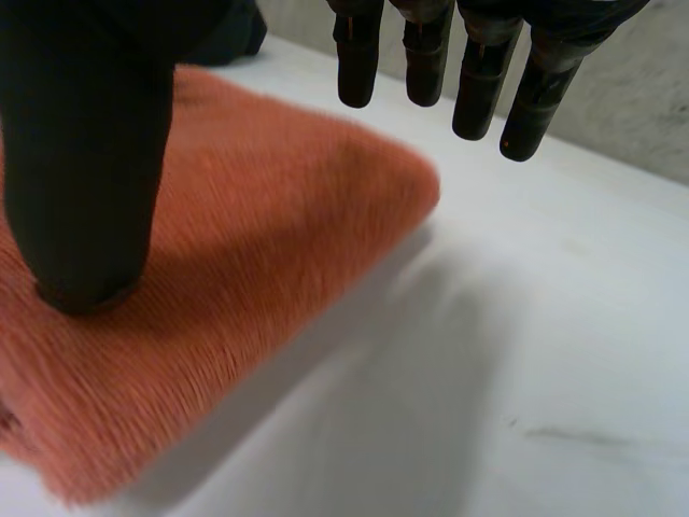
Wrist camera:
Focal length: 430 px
**Question:** Could you estimate how far point x=102, y=498 is from the camera?
1. 10.3 centimetres
2. 1.3 centimetres
3. 2.6 centimetres
4. 5.1 centimetres
**Answer:** 1. 10.3 centimetres

**Question:** Point x=650, y=81 vs point x=608, y=254, which is nearer the lens?
1. point x=650, y=81
2. point x=608, y=254
**Answer:** 2. point x=608, y=254

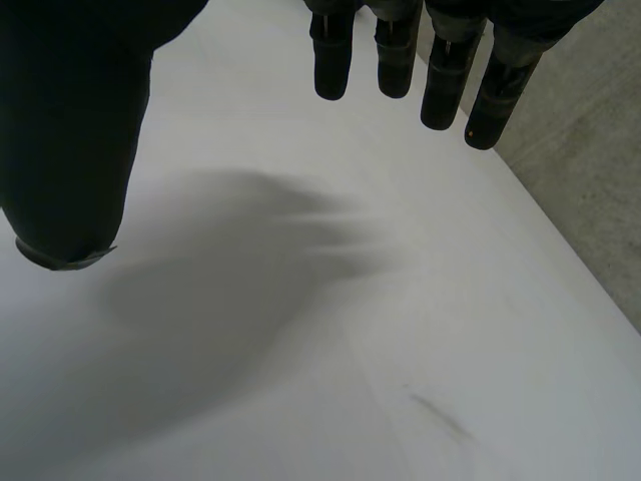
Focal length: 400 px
**Question:** Could you estimate how far point x=145, y=389 is from the camera?
1. 12.7 centimetres
2. 23.4 centimetres
3. 42.8 centimetres
4. 7.0 centimetres
**Answer:** 1. 12.7 centimetres

**Question:** Point x=203, y=155 vs point x=337, y=418, which is nearer the lens?
1. point x=337, y=418
2. point x=203, y=155
**Answer:** 1. point x=337, y=418

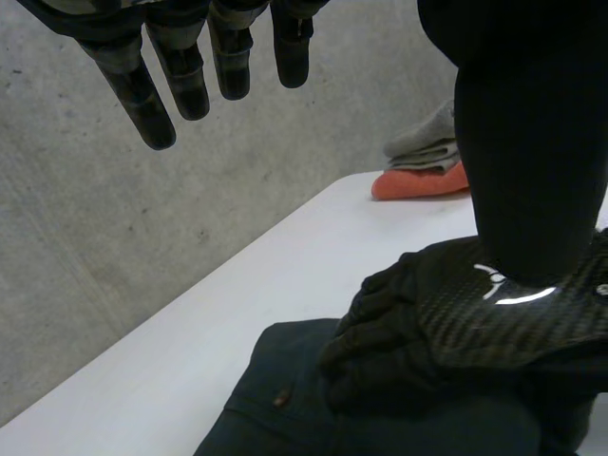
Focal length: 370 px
**Question:** Could you estimate how far point x=392, y=256 is from the camera?
1. 52.0 centimetres
2. 34.6 centimetres
**Answer:** 1. 52.0 centimetres

**Question:** Point x=452, y=166 vs point x=253, y=125, which is nearer the lens?
1. point x=253, y=125
2. point x=452, y=166
**Answer:** 2. point x=452, y=166

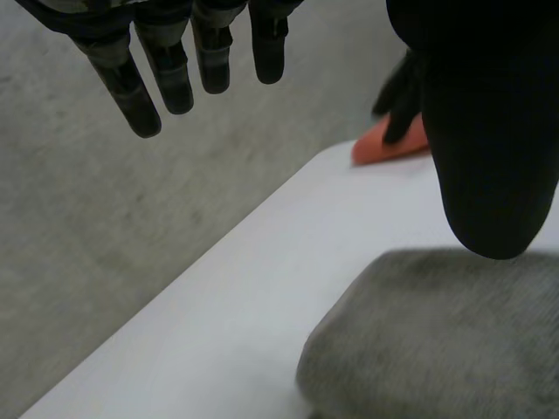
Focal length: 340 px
**Question:** Could you estimate how far point x=39, y=79 is from the camera?
1. 54.6 centimetres
2. 25.3 centimetres
3. 117.7 centimetres
4. 253.9 centimetres
**Answer:** 1. 54.6 centimetres

**Question:** Point x=279, y=377 vs point x=202, y=286, which is nearer the lens?
1. point x=202, y=286
2. point x=279, y=377
**Answer:** 2. point x=279, y=377

